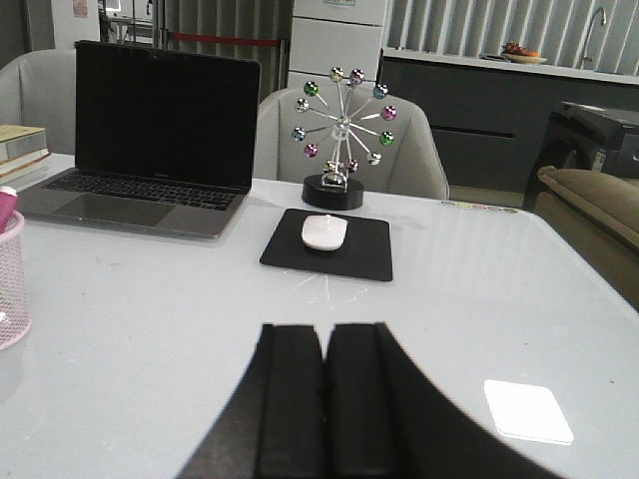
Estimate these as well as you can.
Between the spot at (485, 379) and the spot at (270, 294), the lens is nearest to the spot at (485, 379).
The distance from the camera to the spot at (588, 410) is 16in.
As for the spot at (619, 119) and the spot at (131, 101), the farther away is the spot at (619, 119).
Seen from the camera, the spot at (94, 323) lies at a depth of 18in.
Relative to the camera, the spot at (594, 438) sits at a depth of 15in.
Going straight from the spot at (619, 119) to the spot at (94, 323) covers 74in.
